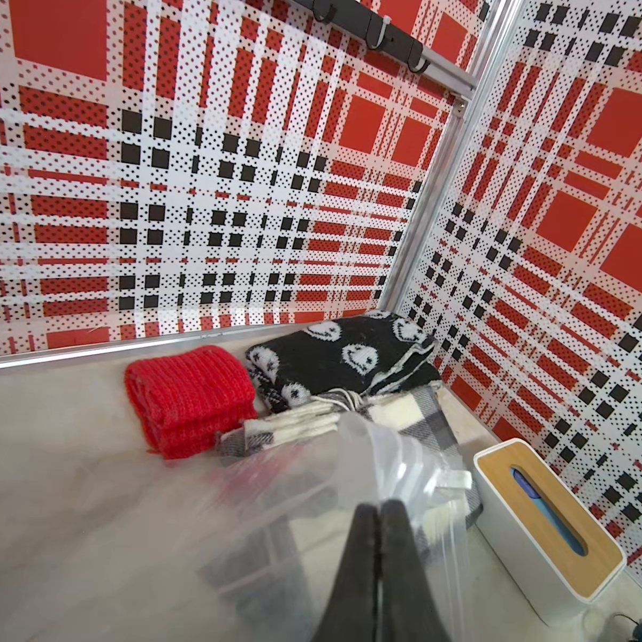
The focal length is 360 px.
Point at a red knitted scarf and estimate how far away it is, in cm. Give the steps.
Position in the image: (189, 397)
Edges: (177, 355), (211, 449)
Size in pixels = √((211 − 177)² + (449 − 355)²) = 100 px
Actual size ≈ 11.9 cm
Depth = focal length × actual size / size in pixels = 360 × 11.9 / 100 = 42.8 cm
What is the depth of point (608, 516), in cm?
58.3
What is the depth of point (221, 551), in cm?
34.4
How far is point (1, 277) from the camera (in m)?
0.412
